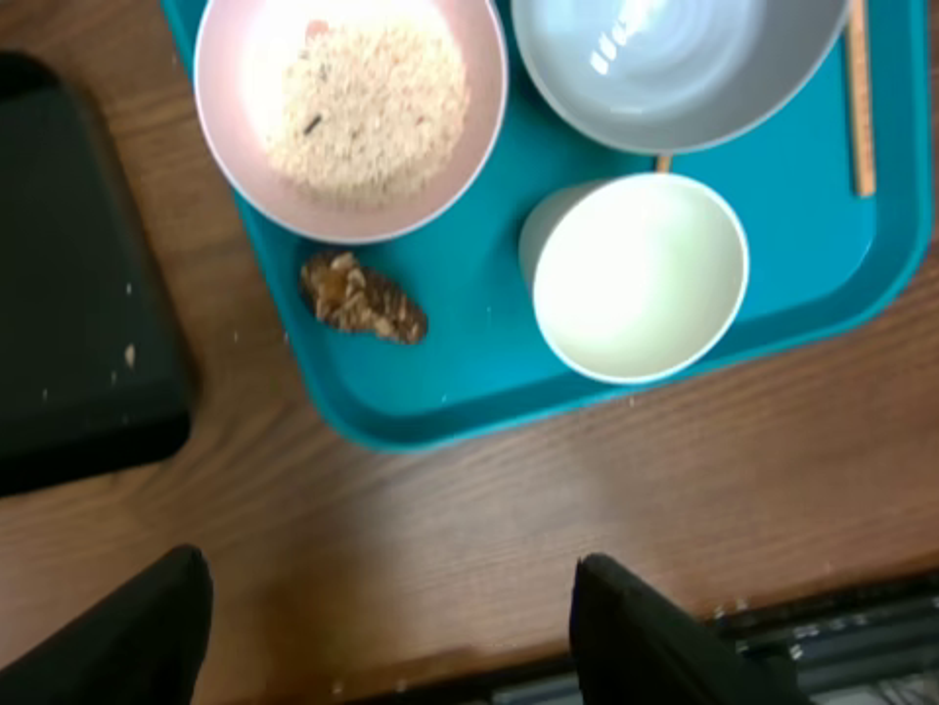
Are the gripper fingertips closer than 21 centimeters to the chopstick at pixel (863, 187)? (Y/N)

N.

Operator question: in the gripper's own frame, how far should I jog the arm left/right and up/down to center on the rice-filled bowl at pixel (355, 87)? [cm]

Left 1.6 centimeters / up 5.6 centimeters.

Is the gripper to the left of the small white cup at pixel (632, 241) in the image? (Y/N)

Y.

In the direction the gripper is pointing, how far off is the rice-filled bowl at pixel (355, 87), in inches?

8.6 inches.

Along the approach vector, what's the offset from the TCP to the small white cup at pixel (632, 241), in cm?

14.6 centimeters.

